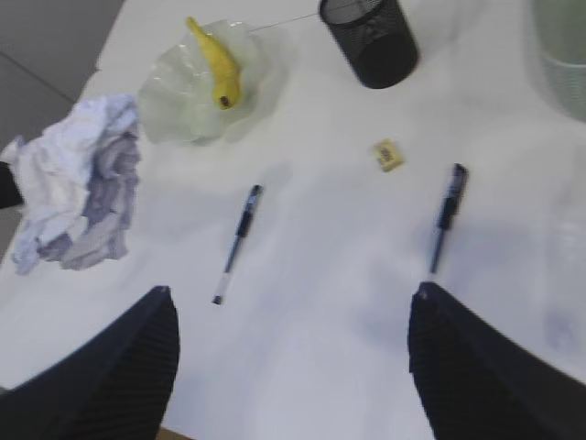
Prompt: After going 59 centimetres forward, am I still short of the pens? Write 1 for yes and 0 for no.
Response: 0

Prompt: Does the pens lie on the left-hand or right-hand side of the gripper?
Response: left

